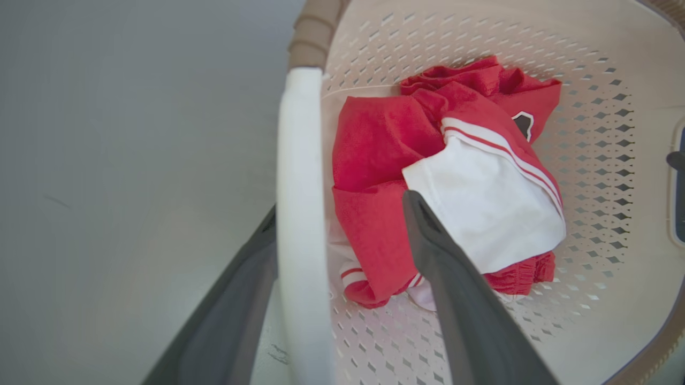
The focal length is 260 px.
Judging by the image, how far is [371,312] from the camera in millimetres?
194

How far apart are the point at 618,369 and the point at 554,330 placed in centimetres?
4.0

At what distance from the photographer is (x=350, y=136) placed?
154mm

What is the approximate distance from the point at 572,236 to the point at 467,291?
0.228m

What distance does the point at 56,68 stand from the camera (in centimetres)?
17.9

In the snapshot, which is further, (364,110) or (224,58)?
(224,58)

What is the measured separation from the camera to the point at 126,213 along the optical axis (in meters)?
0.196

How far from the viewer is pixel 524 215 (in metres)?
0.167

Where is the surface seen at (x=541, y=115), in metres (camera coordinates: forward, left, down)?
(0.199, -0.158, -0.054)

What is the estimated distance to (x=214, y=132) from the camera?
0.208 metres

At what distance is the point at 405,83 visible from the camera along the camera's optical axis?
185mm

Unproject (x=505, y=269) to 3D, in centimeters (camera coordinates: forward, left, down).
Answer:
(18.5, -11.9, 6.2)

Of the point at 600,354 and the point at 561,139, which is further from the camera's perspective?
the point at 561,139

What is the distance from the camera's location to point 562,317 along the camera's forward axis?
0.604 feet

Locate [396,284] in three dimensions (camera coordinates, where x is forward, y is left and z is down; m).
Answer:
(0.154, -0.033, 0.060)

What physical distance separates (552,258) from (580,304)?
40mm

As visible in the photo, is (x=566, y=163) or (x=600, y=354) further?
(x=566, y=163)

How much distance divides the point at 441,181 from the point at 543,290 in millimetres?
155

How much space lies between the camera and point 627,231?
0.190 metres

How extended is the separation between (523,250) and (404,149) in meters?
0.117

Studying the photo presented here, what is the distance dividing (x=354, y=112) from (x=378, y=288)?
10.5 centimetres
